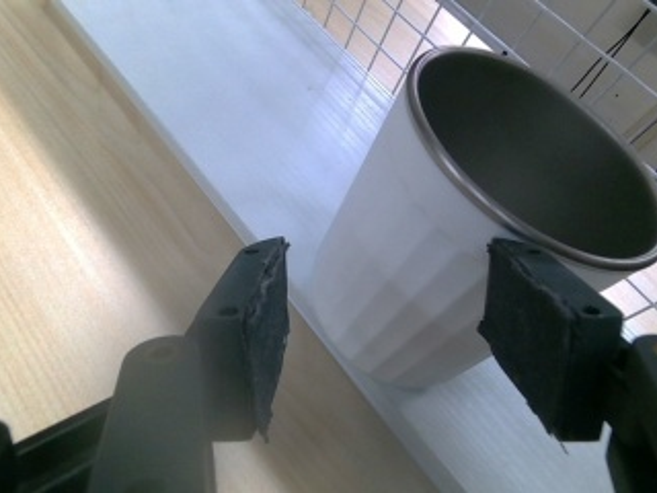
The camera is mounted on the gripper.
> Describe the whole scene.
A white cup with a dark grey inside and a metallic rim stands on a white surface, between two black gripper fingers. A light wood-grain surface is on the left. White wire mesh is visible behind the cup.
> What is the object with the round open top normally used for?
It looks like a cup, which is normally used for holding drinks.
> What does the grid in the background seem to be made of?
It seems to be made of white metal wire.
> How far from the camera would you say the cup at x=448, y=235 is? Roughly is fine.
10 cm
